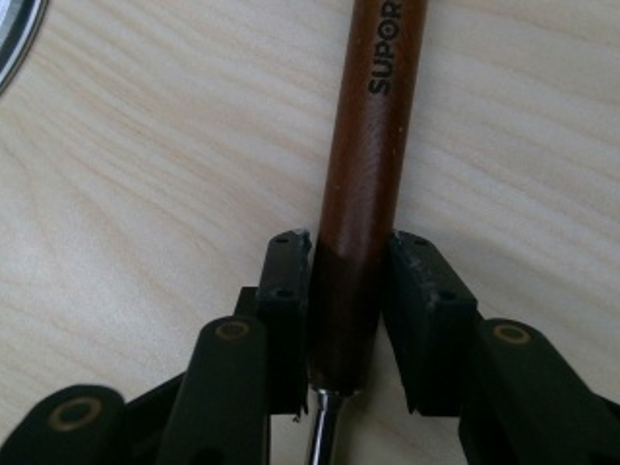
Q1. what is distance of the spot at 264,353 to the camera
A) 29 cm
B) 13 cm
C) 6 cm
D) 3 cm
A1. C

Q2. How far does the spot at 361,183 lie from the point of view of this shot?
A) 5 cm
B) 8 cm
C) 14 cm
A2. B

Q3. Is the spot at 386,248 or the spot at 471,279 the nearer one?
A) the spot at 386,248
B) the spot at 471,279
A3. A

